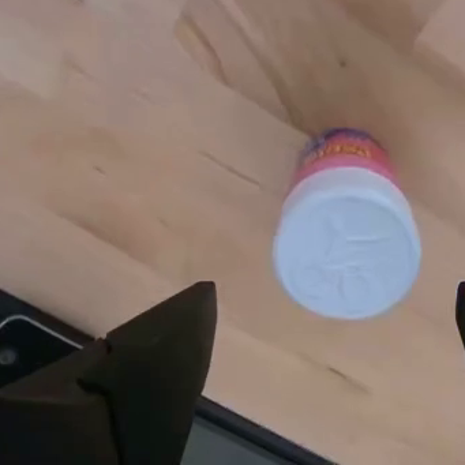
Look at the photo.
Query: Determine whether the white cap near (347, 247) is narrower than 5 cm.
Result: yes
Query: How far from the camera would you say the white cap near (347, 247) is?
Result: 10.9 cm
